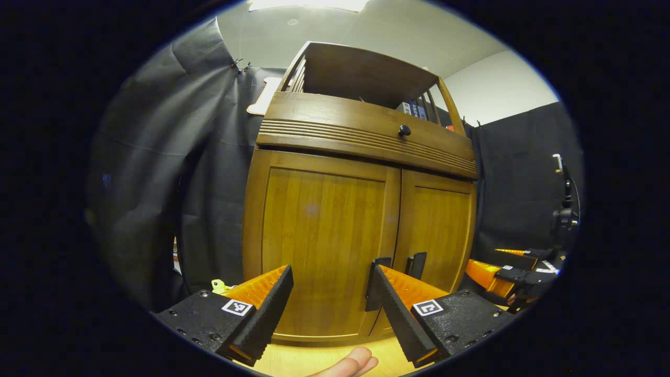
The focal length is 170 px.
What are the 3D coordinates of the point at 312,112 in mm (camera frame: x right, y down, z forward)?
(-33, -132, 223)

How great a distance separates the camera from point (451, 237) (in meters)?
0.242

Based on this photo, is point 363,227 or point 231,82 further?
point 231,82

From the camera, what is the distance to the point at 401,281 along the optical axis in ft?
0.341

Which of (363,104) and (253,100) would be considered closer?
(363,104)

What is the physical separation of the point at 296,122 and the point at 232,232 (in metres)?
0.567

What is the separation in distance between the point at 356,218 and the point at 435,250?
0.537ft

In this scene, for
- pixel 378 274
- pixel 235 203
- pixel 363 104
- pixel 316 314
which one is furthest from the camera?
pixel 235 203

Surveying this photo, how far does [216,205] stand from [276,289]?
0.623 meters

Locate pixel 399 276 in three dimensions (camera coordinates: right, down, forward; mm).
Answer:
(53, 80, 114)

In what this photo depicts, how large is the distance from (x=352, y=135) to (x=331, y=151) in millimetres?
43

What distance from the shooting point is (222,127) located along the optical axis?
1.919 feet

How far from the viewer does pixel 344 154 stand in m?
0.225

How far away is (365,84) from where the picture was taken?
599 mm

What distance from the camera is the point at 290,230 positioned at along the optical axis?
19.5 cm

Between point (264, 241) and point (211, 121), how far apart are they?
2.243ft

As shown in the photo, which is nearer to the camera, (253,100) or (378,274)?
(378,274)

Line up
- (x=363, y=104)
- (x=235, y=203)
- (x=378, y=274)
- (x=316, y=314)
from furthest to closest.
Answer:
(x=235, y=203) → (x=363, y=104) → (x=316, y=314) → (x=378, y=274)

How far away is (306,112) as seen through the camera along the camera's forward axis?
22.2 cm

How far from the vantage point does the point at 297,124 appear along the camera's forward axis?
21.5 cm

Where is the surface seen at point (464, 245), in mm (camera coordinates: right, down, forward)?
(263, 125, 246)

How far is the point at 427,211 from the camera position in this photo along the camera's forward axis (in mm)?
236

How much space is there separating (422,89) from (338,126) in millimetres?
659
